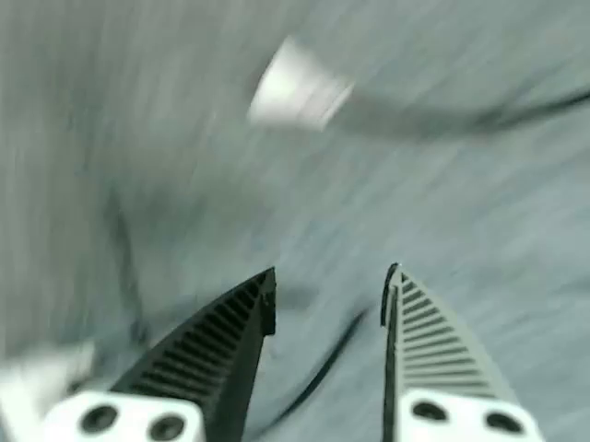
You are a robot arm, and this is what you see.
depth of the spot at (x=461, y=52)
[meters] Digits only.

0.190

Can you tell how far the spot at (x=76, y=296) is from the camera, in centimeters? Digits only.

25.2

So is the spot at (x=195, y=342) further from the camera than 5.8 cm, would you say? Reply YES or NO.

YES.

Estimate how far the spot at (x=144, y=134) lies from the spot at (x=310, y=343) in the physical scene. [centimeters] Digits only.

14.7

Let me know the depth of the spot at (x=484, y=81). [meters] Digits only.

0.188

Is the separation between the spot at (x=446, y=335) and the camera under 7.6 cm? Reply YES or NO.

NO.

